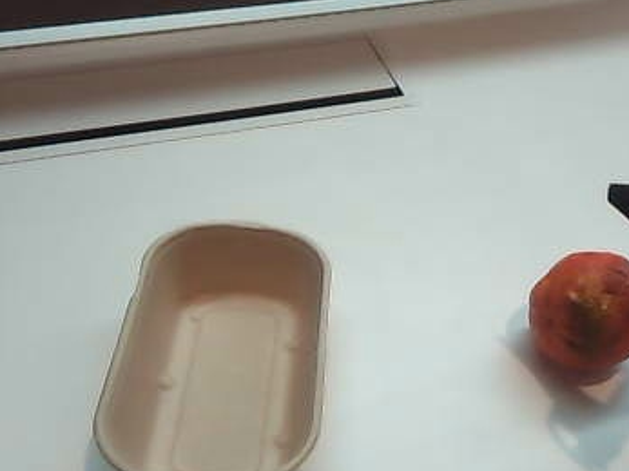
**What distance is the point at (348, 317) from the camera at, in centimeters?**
53.2 cm.

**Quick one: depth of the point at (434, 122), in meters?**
0.692 m.

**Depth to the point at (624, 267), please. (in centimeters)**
47.9 cm.

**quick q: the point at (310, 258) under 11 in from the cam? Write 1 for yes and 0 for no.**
0

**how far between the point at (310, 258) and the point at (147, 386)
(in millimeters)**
124 mm.

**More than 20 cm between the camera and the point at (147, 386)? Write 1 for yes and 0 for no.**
1

